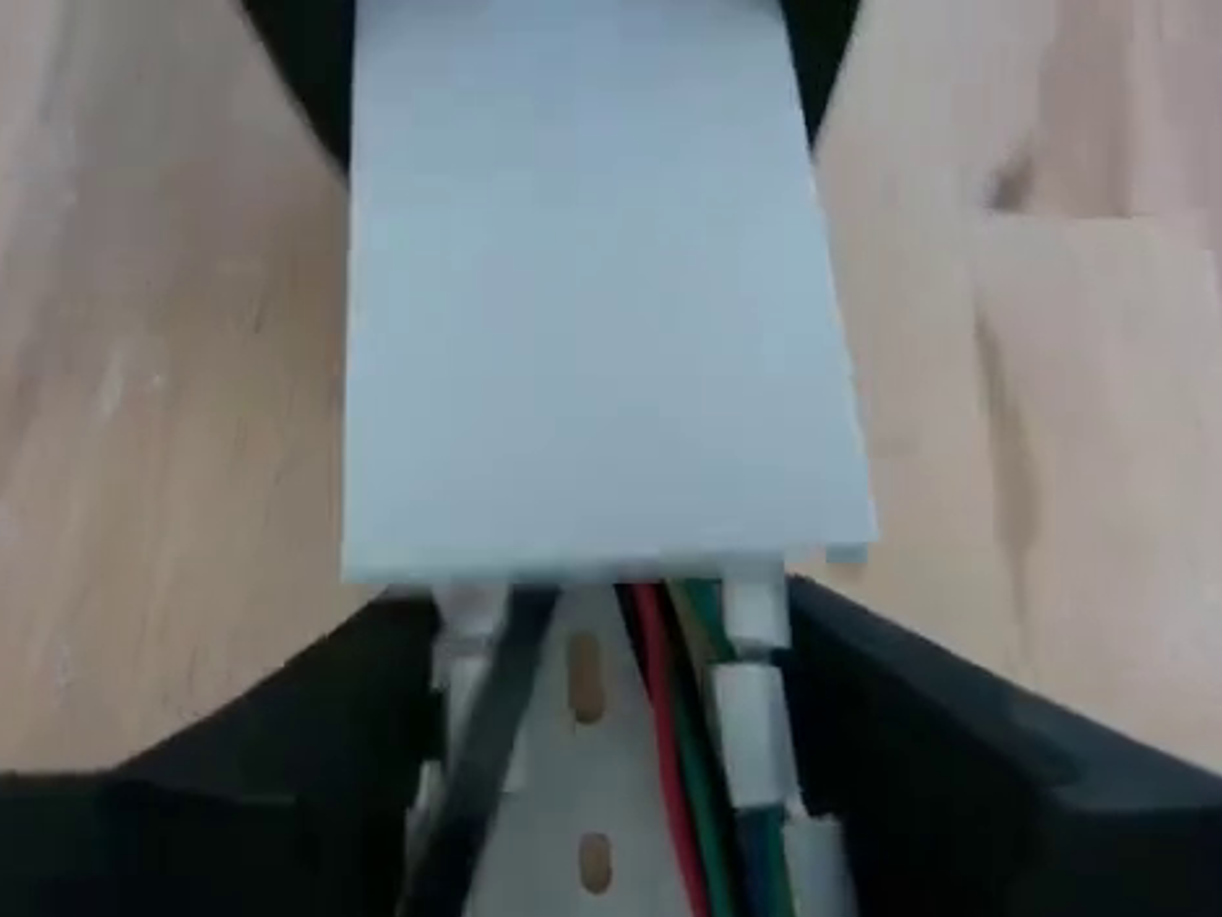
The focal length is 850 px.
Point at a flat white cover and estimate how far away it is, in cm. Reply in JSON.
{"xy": [584, 287], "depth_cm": 8.4}
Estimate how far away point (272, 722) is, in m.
0.067
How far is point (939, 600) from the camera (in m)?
0.135
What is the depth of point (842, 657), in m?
0.082
